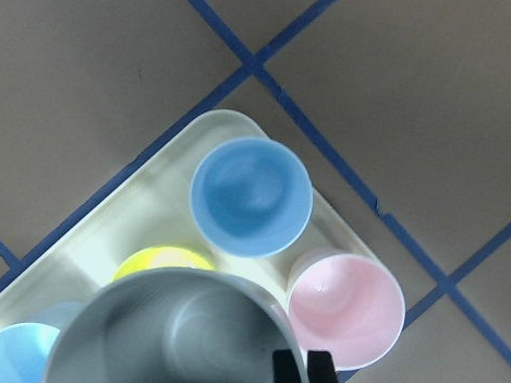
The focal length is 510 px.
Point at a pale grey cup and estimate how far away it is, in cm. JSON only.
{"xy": [162, 374], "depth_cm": 20.9}
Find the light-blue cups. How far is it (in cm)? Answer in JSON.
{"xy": [10, 379], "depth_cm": 31.7}
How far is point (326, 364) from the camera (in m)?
0.146
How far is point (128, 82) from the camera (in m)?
0.371
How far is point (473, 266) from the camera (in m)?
0.401
